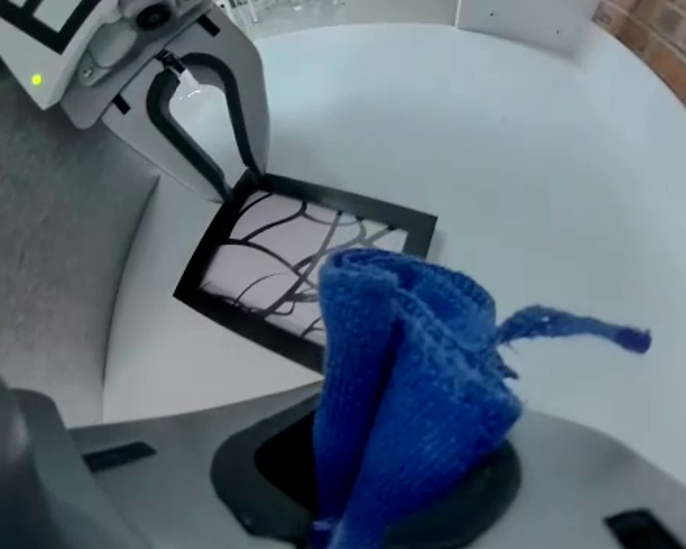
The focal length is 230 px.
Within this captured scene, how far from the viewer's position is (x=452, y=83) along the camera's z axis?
0.637 feet

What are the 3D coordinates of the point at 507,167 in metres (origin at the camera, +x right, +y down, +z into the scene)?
(0.133, -0.087, 0.153)

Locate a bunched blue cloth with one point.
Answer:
(407, 373)

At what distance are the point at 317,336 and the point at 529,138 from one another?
0.250m

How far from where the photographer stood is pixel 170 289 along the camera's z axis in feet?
0.561

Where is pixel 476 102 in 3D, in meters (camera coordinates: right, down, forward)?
(0.132, -0.177, 0.181)

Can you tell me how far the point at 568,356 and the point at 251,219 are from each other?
0.791 feet

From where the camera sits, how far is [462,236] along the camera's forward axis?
0.143m

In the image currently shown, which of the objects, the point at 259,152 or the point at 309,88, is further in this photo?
the point at 309,88

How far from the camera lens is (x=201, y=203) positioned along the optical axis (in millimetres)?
192

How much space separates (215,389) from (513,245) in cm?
22.0

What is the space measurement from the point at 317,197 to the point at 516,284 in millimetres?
152

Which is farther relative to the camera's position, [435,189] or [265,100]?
[435,189]

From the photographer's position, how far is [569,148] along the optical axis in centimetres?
14.8

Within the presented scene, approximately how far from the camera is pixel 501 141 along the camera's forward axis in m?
0.161

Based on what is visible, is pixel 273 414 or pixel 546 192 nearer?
pixel 273 414

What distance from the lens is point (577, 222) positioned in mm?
128

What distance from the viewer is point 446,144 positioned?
0.169 metres
